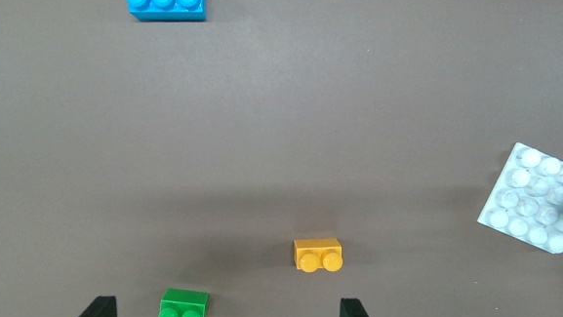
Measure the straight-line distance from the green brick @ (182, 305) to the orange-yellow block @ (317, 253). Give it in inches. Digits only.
7.9

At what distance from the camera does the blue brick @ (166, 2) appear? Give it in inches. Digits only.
18.4

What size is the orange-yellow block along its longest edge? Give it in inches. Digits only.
2.6

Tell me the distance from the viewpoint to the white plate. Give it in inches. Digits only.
21.0

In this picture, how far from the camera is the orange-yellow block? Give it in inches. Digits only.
20.4

